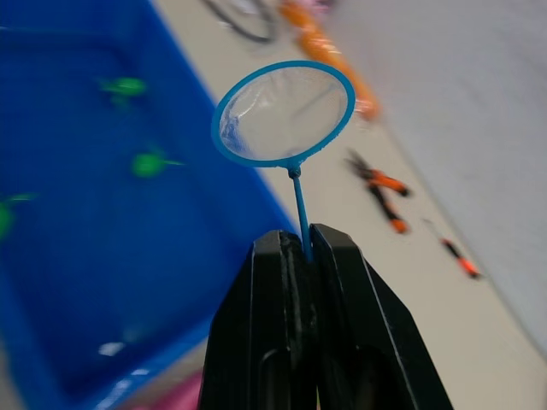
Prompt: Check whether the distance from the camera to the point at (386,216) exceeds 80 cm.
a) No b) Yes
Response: a

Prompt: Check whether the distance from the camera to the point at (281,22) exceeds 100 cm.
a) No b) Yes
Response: a

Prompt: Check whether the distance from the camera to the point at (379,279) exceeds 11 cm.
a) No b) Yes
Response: a

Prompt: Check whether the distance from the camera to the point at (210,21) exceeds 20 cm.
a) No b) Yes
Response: b

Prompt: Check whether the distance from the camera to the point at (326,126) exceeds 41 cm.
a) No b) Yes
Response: a

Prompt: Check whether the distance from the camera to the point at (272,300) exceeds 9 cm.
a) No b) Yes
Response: a

